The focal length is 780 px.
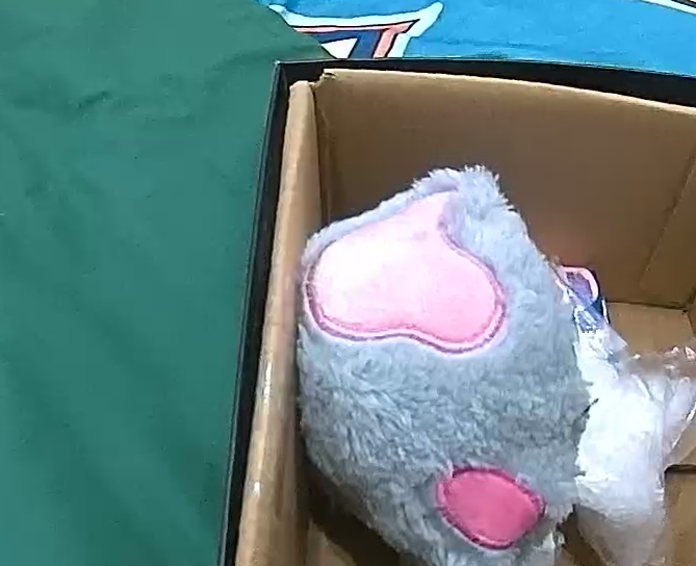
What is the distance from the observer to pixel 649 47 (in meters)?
0.411

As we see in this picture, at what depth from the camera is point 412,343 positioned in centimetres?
16.5

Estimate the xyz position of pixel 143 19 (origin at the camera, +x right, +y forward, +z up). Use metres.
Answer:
(-0.112, 0.420, 0.156)

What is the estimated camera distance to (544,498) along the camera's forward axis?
164 mm

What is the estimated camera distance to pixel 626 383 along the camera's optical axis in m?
0.212

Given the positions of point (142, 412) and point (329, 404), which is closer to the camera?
point (329, 404)

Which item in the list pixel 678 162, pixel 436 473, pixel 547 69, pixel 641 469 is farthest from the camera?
pixel 547 69

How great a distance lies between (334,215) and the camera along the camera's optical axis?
0.264m

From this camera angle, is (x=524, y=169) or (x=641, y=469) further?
(x=524, y=169)

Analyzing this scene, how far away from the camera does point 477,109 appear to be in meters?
0.228

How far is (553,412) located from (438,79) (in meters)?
0.107

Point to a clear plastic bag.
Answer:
(635, 435)

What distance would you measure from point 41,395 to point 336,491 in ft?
0.490

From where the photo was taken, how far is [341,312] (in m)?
0.172

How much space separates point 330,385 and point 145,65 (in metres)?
0.286

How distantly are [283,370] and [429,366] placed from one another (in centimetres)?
3.1

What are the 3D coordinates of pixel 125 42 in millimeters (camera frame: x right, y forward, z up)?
(-119, 408, 139)

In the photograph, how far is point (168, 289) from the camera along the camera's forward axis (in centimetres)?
30.6
